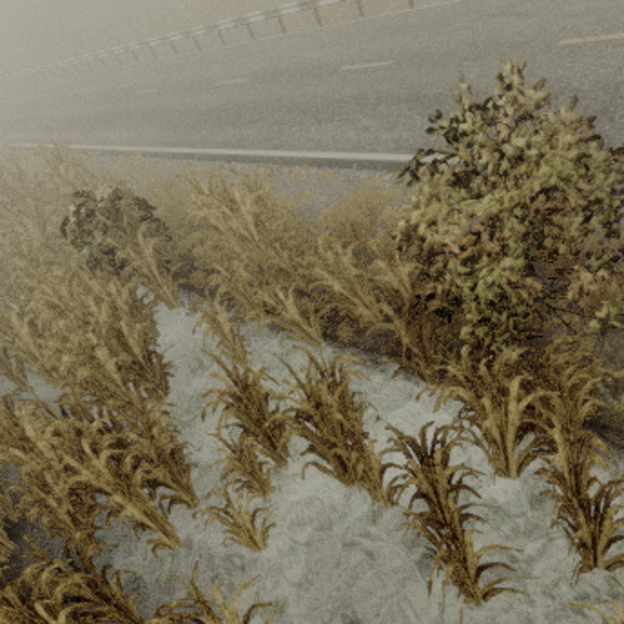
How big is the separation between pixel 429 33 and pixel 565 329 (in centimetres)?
1121

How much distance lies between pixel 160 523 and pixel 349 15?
62.7 ft

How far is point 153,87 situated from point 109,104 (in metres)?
2.43

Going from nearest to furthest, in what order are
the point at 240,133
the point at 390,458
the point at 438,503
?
the point at 438,503 → the point at 390,458 → the point at 240,133

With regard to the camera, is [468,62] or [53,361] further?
[468,62]

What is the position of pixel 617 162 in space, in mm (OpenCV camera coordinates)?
(2870, -1351, 5871)

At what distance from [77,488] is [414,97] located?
396 inches

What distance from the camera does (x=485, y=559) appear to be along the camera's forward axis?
16.9ft

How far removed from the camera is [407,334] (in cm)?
616

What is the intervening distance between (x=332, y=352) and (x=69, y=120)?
22668 millimetres

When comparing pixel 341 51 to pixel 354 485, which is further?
pixel 341 51

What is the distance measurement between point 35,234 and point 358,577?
11138 millimetres

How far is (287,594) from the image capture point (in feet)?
18.2

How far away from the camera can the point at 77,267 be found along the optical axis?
9.78m

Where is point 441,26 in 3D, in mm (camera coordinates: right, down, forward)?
(3105, -6754, 15506)

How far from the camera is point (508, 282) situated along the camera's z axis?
215 inches

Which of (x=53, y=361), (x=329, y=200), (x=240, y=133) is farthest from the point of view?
(x=240, y=133)

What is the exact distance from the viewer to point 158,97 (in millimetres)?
22365

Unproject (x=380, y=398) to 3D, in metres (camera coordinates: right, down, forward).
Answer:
(0.85, 1.12, 7.27)

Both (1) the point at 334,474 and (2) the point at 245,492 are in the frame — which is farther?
(2) the point at 245,492

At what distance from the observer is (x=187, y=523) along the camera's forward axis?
6.73m

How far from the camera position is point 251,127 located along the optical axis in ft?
51.2

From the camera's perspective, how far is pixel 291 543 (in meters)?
6.01
